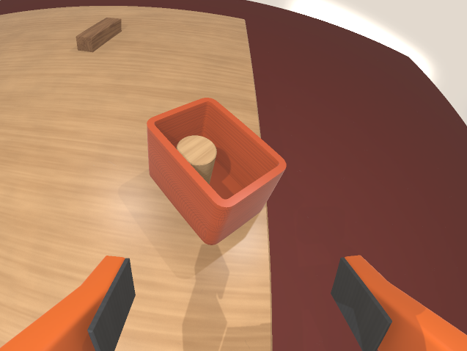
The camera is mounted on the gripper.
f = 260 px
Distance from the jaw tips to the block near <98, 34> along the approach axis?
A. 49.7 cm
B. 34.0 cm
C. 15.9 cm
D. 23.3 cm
B.
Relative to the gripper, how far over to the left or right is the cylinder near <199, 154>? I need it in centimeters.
left by 2.0 cm
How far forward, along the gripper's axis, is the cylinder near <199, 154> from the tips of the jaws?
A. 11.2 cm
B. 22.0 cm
A.
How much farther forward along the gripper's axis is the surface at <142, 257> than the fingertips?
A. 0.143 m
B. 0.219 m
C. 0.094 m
C.
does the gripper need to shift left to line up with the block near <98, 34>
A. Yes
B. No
A.
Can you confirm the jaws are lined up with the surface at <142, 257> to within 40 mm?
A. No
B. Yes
A.
